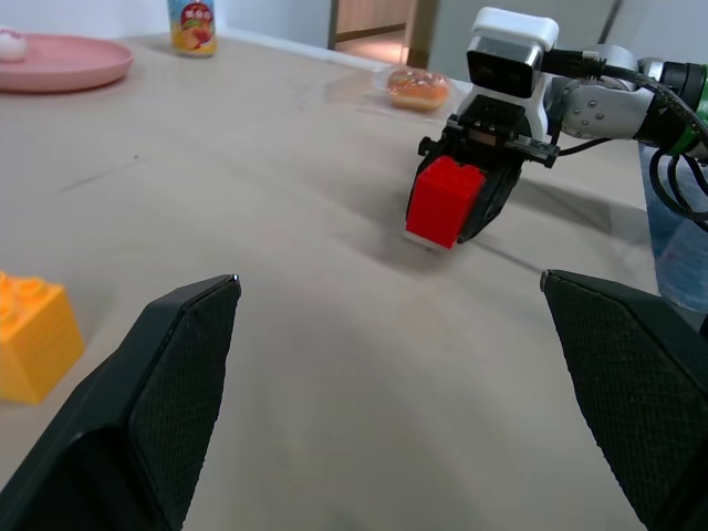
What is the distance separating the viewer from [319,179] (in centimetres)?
34.8

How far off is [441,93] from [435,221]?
342mm

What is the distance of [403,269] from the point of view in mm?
262

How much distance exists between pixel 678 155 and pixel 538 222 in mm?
117

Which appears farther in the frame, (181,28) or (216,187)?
(181,28)

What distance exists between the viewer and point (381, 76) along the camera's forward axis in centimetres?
66.2

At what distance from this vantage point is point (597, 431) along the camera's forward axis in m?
0.079

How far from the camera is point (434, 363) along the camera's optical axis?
0.663 ft

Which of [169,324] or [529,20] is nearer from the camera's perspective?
[169,324]

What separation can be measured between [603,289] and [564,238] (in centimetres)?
25.9

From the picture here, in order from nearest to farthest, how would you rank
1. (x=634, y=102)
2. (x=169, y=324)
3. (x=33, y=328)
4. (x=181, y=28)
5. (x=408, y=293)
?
(x=169, y=324), (x=33, y=328), (x=408, y=293), (x=634, y=102), (x=181, y=28)

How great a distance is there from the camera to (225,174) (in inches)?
13.41

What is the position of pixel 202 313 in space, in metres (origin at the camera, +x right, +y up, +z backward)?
(-0.028, -0.009, -0.081)

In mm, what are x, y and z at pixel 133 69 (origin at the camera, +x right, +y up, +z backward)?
(-290, 256, -568)

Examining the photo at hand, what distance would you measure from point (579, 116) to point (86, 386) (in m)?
0.354

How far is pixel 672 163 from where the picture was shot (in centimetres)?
33.4

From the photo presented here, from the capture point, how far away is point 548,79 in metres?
0.293

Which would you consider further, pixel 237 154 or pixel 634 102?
pixel 237 154

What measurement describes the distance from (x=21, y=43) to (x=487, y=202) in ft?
1.848

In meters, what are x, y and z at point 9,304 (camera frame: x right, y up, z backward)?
(-0.127, -0.015, -0.159)

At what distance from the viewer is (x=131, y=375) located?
0.062 metres

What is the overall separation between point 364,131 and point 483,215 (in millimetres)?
235

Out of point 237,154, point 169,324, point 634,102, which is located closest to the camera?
point 169,324
